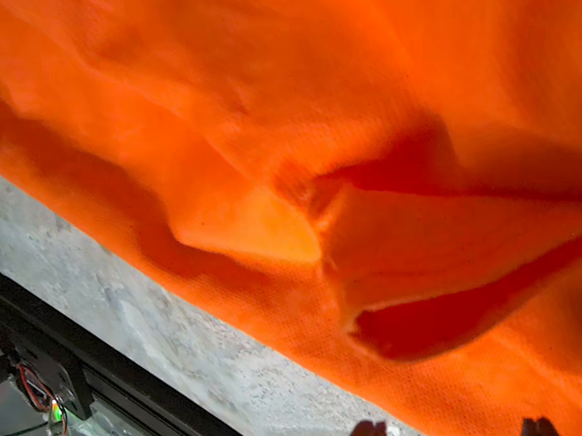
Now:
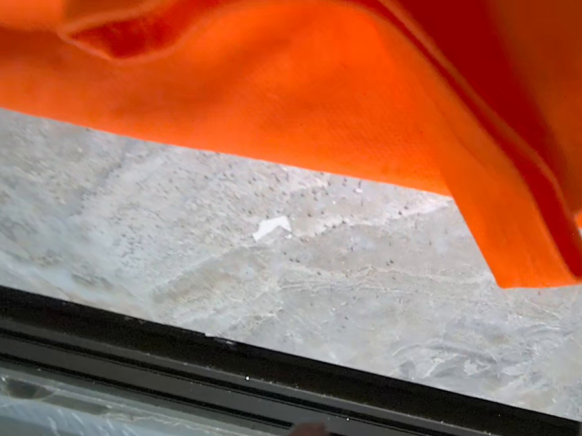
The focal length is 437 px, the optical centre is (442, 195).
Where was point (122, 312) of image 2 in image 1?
[237, 430]
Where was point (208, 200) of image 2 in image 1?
[337, 392]
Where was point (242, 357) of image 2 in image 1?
out of view
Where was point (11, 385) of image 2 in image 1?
out of view
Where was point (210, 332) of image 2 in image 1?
out of view
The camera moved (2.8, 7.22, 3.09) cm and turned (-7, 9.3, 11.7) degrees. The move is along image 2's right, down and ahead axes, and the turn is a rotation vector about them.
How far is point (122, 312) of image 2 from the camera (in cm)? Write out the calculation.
Same point in image 1: (237, 430)
Lens distortion: small, but non-square pixels can throw off triangulation
Depth ≈ 23.1 cm
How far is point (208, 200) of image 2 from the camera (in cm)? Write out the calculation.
Same point in image 1: (337, 392)
Lens distortion: small, but non-square pixels can throw off triangulation
Depth ≈ 17.6 cm
